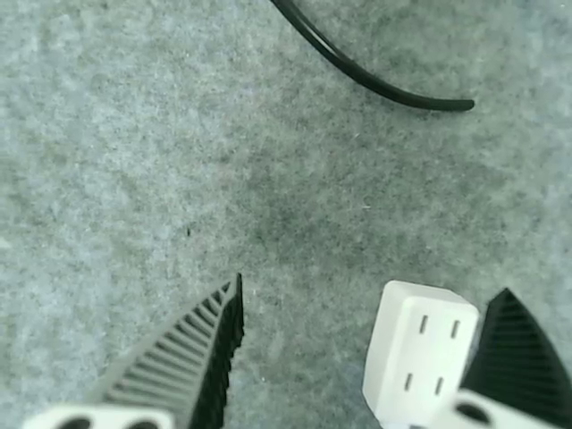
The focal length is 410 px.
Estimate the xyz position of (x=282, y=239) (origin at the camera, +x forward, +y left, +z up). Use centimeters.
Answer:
(14.1, -0.2, -1.0)

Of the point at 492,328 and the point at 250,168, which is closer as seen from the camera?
the point at 492,328

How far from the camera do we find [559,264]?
0.473 ft

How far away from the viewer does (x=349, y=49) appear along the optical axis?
0.117 metres

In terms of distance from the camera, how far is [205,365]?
8.4cm

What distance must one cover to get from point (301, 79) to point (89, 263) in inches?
3.78

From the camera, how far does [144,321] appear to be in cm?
15.1

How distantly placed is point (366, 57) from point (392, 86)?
0.46 inches

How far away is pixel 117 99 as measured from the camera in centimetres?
12.4

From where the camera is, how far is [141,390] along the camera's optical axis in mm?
79

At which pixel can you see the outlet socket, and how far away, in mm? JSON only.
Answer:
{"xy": [416, 358], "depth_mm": 135}

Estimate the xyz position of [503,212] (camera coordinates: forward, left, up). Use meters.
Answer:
(0.137, -0.077, 0.000)

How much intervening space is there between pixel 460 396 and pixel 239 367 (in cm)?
10.3

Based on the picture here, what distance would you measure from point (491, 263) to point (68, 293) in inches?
5.98

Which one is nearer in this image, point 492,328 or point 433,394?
point 492,328

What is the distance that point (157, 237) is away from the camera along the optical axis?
0.140 metres

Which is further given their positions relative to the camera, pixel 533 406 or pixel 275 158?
pixel 275 158

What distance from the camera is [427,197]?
0.135 metres
